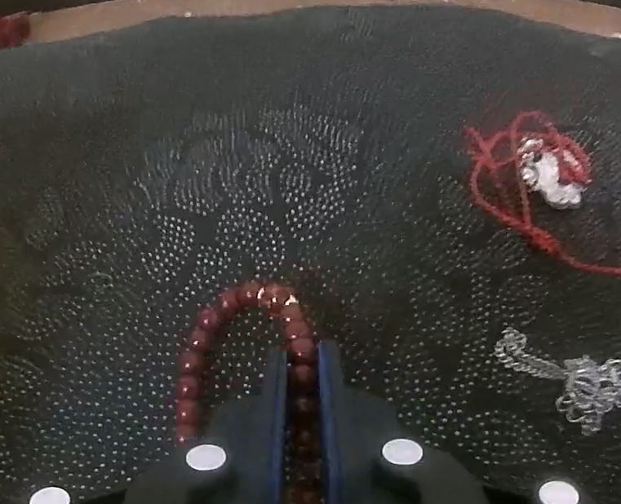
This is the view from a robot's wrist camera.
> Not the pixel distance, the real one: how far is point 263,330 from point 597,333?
Around 11.6 cm.
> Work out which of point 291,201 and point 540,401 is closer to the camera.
Closer: point 540,401
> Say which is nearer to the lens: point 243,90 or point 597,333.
Going with point 597,333.
